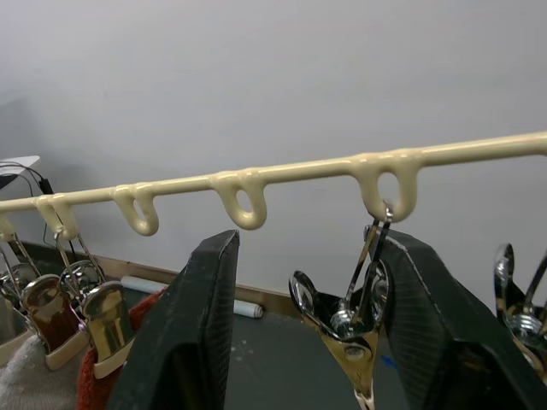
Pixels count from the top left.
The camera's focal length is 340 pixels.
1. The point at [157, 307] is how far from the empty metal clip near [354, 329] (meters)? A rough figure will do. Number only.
0.06
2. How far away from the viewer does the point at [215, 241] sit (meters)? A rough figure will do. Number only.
0.09
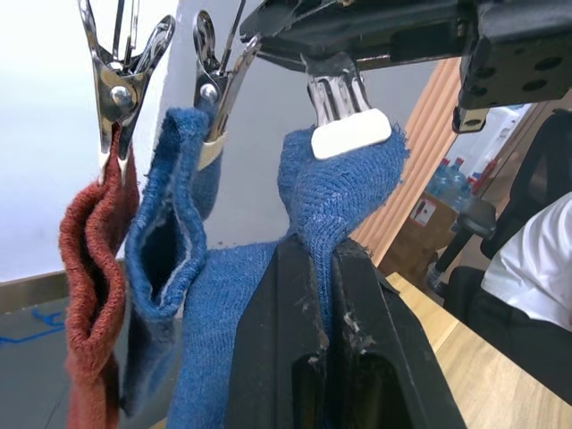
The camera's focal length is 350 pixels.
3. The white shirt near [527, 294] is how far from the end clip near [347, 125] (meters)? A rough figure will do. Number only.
1.02
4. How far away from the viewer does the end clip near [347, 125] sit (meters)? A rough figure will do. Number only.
0.10
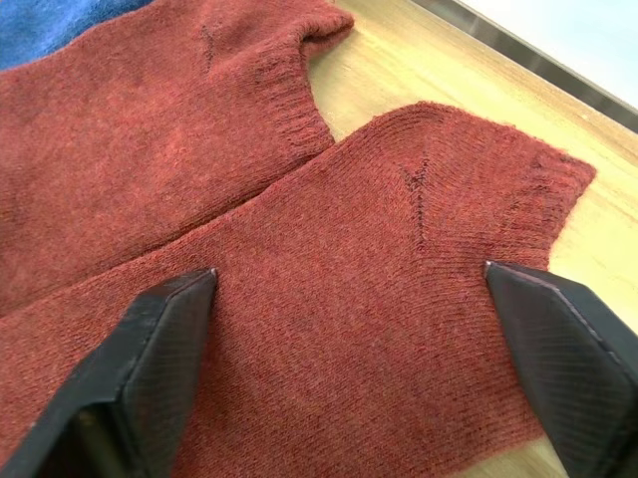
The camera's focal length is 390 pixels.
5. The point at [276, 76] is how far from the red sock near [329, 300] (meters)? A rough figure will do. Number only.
0.07
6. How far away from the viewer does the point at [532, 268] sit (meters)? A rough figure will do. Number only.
0.10
